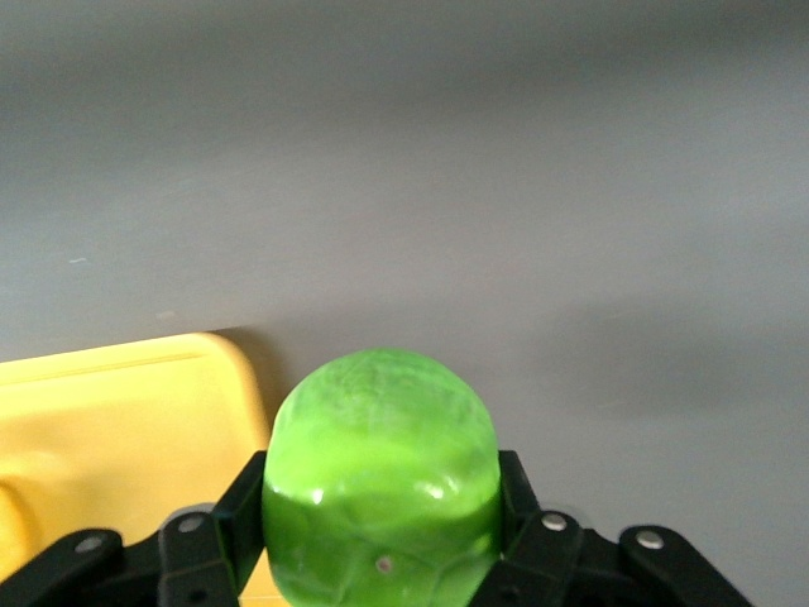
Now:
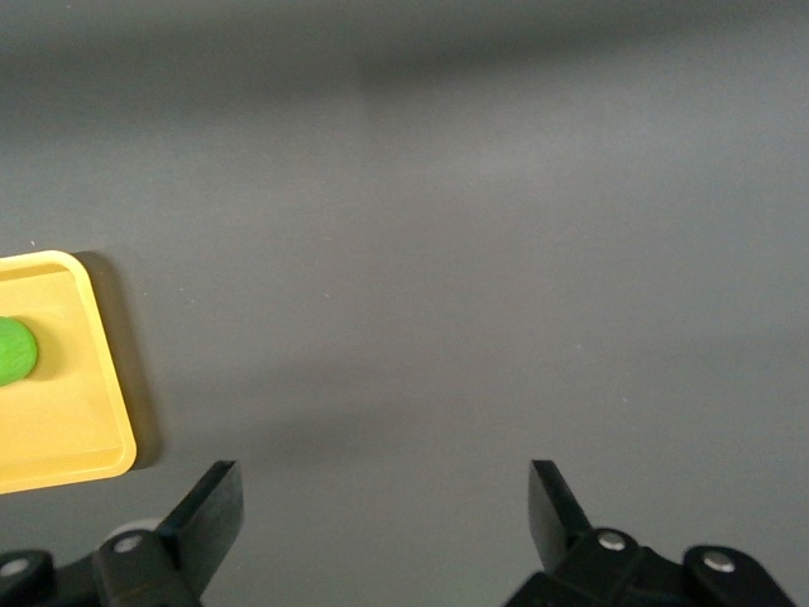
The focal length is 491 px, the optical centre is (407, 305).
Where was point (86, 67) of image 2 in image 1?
[243, 40]
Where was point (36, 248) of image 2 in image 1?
[166, 322]
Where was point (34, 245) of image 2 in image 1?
[164, 318]
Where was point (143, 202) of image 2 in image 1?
[325, 254]
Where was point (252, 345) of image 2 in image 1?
hidden
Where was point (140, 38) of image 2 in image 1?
out of view
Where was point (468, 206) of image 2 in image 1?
out of view
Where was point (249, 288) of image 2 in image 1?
[489, 391]
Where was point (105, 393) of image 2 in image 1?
hidden
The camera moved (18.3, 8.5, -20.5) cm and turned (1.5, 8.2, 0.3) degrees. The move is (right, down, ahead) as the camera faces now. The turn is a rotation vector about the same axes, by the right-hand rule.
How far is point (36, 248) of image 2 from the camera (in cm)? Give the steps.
Match in image 1: (166, 322)
Lens distortion: small
With the camera's turn undone = (166, 322) rotated by (-1.5, -8.2, -0.3) degrees = (71, 339)
Disparity in y = 339 - 248 = 91 px
Pixels from centre = 339 - 305 = 34 px
Depth = (focal length × move down - pixels from centre × move ahead) / disparity = (491 × 8.5 - 34 × (-20.5)) / 91 = (4173.5 - (-697)) / 91 = 4870.5 / 91 = 53.5 cm
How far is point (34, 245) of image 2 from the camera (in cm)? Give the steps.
Match in image 1: (164, 318)
Lens distortion: small
With the camera's turn undone = (164, 318) rotated by (-1.5, -8.2, -0.3) degrees = (69, 334)
Disparity in y = 334 - 245 = 89 px
Pixels from centre = 334 - 305 = 29 px
Depth = (focal length × move down - pixels from centre × move ahead) / disparity = (491 × 8.5 - 29 × (-20.5)) / 89 = (4173.5 - (-594.5)) / 89 = 4768 / 89 = 53.6 cm
